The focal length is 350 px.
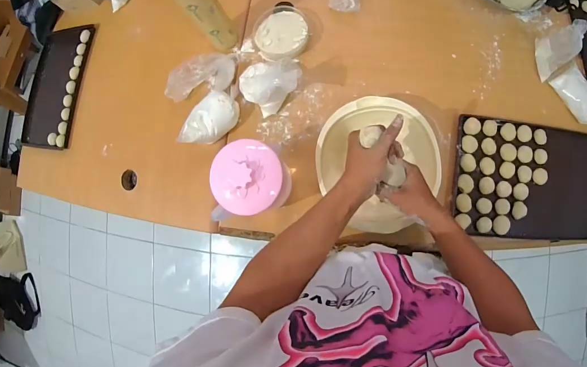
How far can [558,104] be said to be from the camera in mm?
571

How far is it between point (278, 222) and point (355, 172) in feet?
0.821

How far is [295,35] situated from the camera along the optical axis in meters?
0.670

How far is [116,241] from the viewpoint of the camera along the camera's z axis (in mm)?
1528

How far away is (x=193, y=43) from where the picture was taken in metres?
0.770

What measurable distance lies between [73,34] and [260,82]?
68.3 centimetres

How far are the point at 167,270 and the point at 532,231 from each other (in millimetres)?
1433

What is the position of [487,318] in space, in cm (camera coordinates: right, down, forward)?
(24.0, 18.5, 37.4)

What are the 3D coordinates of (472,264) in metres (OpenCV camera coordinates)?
(0.237, 0.118, 0.416)

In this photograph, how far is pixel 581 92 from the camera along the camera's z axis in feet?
1.735

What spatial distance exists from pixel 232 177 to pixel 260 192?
0.049 m

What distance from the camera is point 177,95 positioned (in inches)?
28.11

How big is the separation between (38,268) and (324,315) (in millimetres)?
1969

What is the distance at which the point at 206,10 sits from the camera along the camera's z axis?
569 millimetres

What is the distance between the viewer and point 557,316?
1.147 meters

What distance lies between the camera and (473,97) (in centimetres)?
62.6

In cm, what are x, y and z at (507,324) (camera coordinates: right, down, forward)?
(25.9, 19.0, 35.0)
